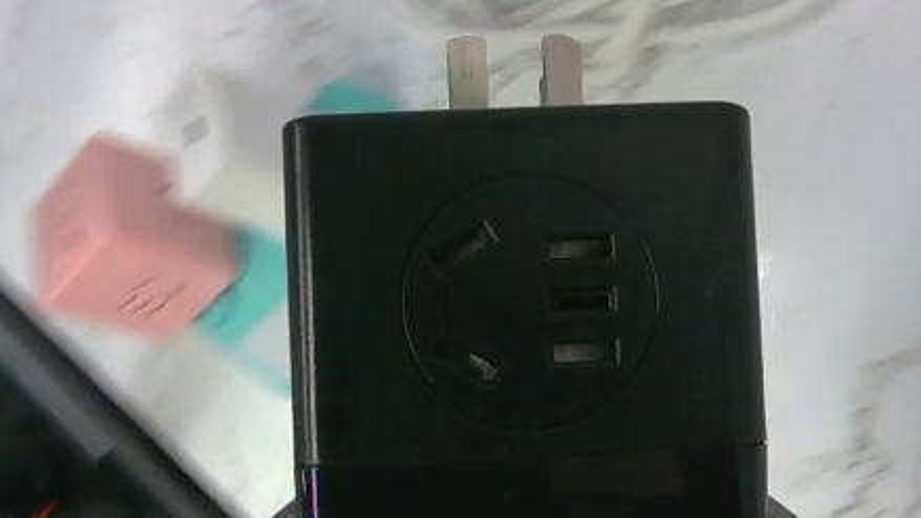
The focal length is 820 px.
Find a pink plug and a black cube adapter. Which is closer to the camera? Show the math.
Pink plug: at (131, 263), depth ≈ 33.1 cm
Black cube adapter: at (523, 286), depth ≈ 10.1 cm
Comparison: 10.1 < 33.1
Closer: black cube adapter
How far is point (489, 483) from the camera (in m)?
0.103
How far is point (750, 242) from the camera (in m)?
0.105
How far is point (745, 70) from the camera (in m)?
0.291
